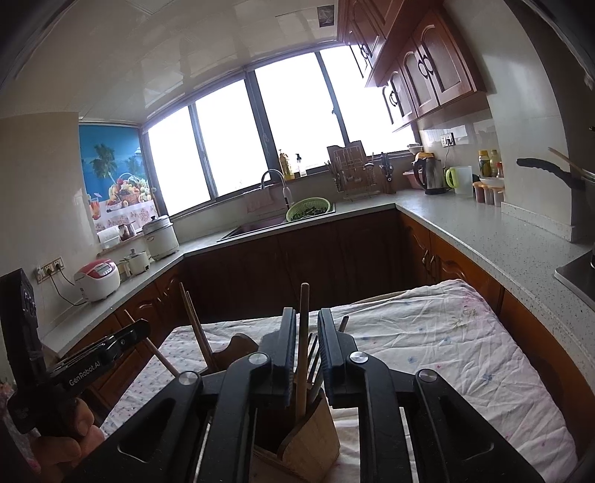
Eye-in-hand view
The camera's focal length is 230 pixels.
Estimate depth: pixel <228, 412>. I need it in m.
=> about 0.052 m
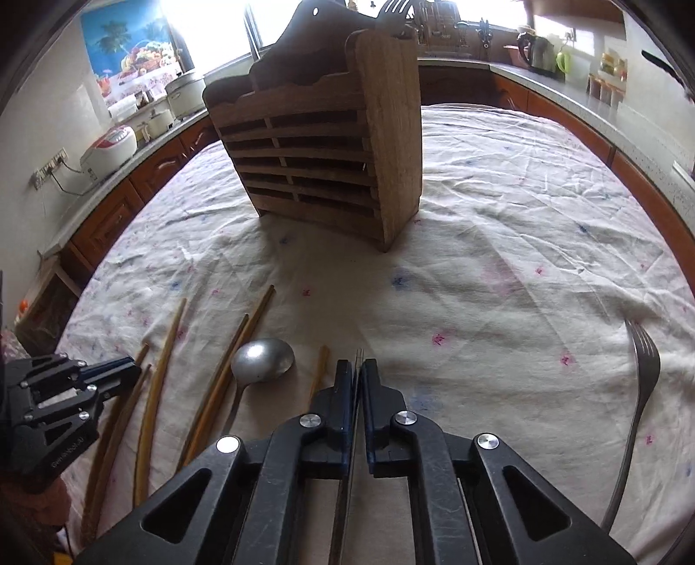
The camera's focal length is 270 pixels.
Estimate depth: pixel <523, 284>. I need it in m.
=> about 0.142 m
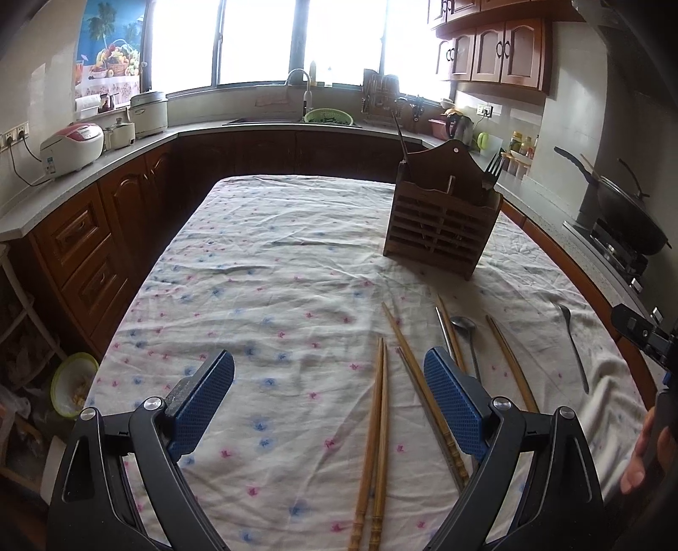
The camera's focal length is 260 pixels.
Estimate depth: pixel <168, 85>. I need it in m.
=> about 1.471 m
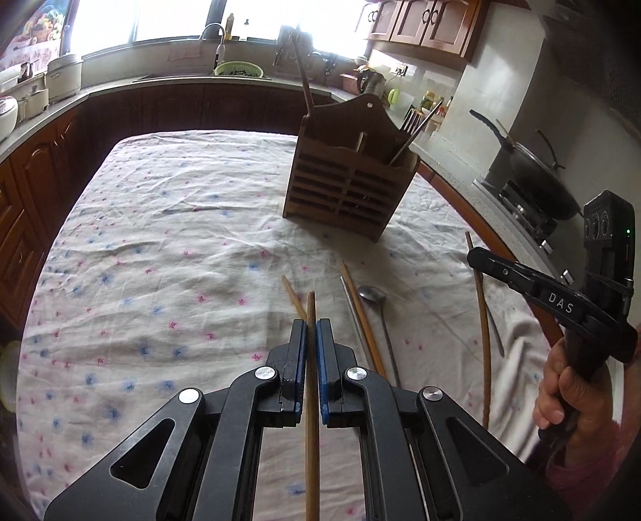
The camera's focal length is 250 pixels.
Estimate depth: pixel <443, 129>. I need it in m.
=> about 0.896 m
